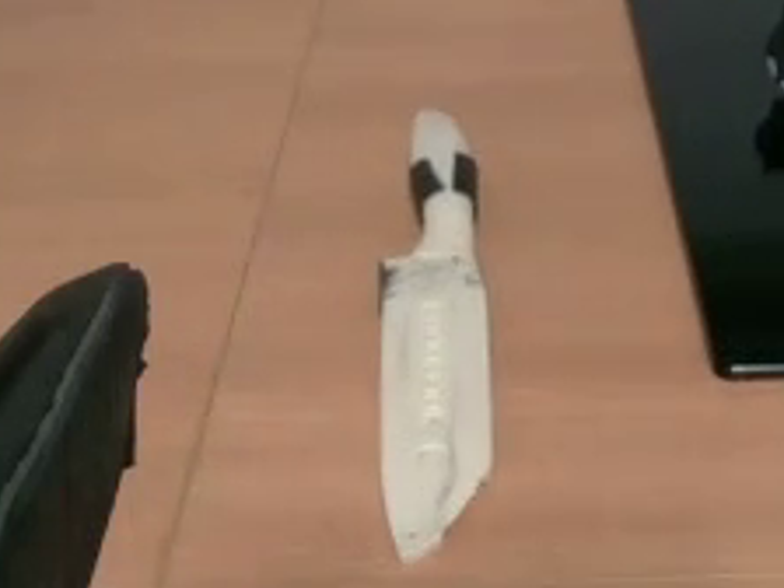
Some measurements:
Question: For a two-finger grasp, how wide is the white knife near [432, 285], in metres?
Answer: Somewhere near 0.041 m.

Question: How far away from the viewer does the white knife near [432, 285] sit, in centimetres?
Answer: It's roughly 45.3 cm from the lens.

